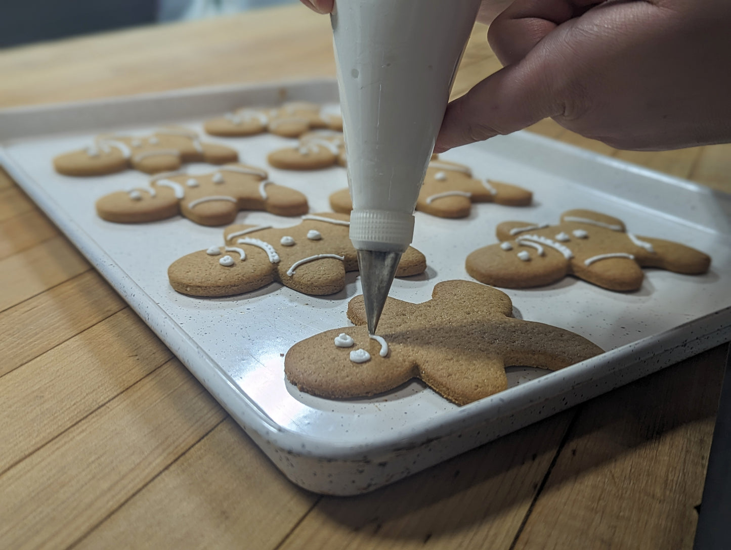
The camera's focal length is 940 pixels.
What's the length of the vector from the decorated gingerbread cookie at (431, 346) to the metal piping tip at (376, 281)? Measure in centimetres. 3.2 cm.
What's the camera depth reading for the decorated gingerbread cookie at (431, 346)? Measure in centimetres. 31.1 cm.
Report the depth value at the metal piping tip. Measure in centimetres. 29.6 cm.
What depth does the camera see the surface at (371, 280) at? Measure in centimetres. 29.7 cm.
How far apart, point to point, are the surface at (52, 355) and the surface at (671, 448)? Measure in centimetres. 20.6 cm.
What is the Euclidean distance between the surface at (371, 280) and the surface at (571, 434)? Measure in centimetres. 7.9 cm.
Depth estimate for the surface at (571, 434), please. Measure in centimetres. 29.7 cm.
